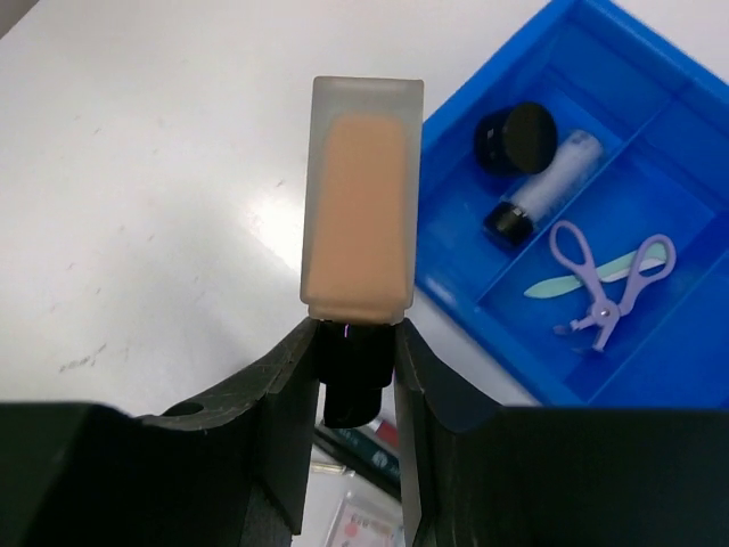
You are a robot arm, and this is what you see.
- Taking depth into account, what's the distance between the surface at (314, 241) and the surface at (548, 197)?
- 8.5 inches.
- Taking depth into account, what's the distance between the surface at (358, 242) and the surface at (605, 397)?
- 10.1 inches.
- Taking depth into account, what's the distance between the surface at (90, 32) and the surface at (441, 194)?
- 13.3 inches.
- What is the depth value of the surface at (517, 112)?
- 10.7 inches.
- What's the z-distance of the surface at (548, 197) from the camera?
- 11.5 inches.
